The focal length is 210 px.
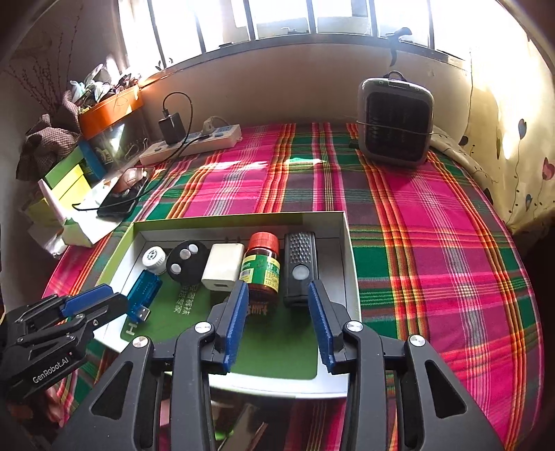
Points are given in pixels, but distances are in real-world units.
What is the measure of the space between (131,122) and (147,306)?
0.584 m

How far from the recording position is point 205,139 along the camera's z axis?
39.0 cm

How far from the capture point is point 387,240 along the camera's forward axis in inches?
7.64

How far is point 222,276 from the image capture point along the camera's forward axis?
0.167 meters

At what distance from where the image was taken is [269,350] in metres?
0.141

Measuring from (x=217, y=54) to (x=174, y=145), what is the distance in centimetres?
25.8

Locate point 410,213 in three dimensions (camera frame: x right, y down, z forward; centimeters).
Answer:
(15.8, -2.3, 21.4)

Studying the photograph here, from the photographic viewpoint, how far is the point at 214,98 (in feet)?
1.504

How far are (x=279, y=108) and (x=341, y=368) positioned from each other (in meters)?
0.518

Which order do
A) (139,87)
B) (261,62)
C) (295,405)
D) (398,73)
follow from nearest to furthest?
(295,405)
(398,73)
(261,62)
(139,87)

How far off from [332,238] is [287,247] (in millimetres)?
53

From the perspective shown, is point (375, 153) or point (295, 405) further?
point (375, 153)

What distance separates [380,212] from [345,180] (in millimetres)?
72

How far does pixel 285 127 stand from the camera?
1.421ft

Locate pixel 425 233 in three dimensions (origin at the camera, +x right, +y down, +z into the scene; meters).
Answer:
(0.162, 0.002, 0.191)

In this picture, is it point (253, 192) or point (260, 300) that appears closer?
point (260, 300)

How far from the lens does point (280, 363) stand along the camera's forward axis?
13.3 cm

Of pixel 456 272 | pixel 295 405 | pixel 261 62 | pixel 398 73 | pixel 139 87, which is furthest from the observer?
pixel 139 87

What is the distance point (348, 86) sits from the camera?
371 millimetres

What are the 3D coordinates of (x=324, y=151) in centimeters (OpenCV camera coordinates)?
(8.0, -13.5, 33.3)

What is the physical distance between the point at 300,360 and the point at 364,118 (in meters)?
0.304

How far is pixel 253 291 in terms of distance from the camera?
0.152 metres

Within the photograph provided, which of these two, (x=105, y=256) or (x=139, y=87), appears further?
(x=139, y=87)
